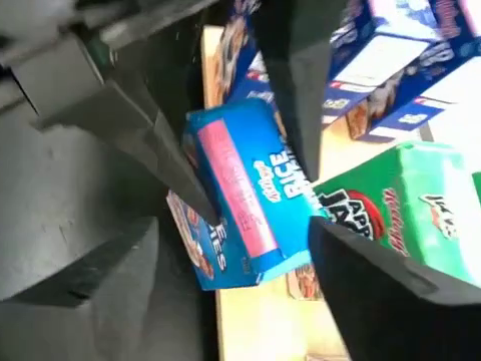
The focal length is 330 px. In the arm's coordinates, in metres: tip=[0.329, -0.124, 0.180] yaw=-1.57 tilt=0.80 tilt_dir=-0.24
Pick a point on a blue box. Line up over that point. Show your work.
Blue box: at (479, 56)
Where the gripper would land: (220, 251)
Gap right in the image: about 0.156 m
Gap up in the image: about 0.120 m
Image right, in the arm's axes = (cos(yaw), sin(yaw)) = (cos(-1.57), sin(-1.57)) = (0.001, -1.000)
Image up, in the arm's axes = (-sin(yaw), cos(yaw)) = (1.000, 0.001)
Move = gap right * image right + gap up * image up = 0.156 * (0.001, -1.000) + 0.120 * (1.000, 0.001) = (0.120, -0.156) m
Target = tip + move = (0.329, -0.124) + (0.120, -0.156) = (0.449, -0.280) m
Length of the move = sqrt(0.120^2 + (-0.156)^2) = 0.197 m
Lined up before the move (within 0.02 m)? 0.197 >= 0.02, so no
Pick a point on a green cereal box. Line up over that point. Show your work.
Green cereal box: at (404, 200)
Where the gripper would land: (220, 251)
Gap right in the image: about 0.084 m
Gap up in the image: about 0.025 m
Image right, in the arm's axes = (cos(yaw), sin(yaw)) = (cos(-1.57), sin(-1.57)) = (0.001, -1.000)
Image up, in the arm's axes = (-sin(yaw), cos(yaw)) = (1.000, 0.001)
Move = gap right * image right + gap up * image up = 0.084 * (0.001, -1.000) + 0.025 * (1.000, 0.001) = (0.025, -0.084) m
Target = tip + move = (0.329, -0.124) + (0.025, -0.084) = (0.354, -0.208) m
Length of the move = sqrt(0.025^2 + (-0.084)^2) = 0.088 m
Lined up before the move (within 0.02 m)? 0.088 >= 0.02, so no
